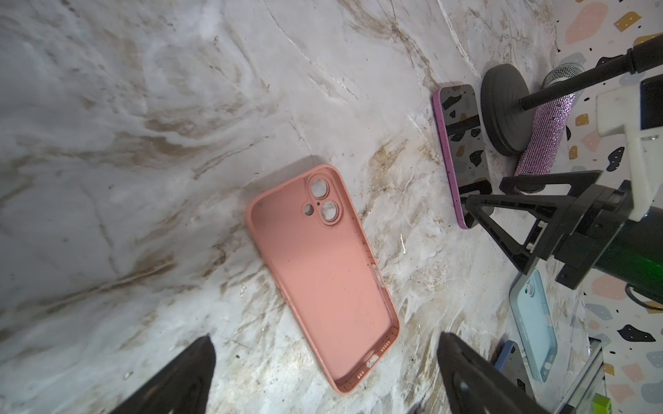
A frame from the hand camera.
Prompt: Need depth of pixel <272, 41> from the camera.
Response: about 164 millimetres

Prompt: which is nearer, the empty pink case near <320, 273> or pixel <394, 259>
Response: the empty pink case near <320, 273>

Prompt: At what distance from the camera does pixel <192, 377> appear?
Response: about 79 millimetres

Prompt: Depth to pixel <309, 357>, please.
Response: about 167 millimetres

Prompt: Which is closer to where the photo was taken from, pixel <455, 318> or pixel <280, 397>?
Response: pixel <280, 397>

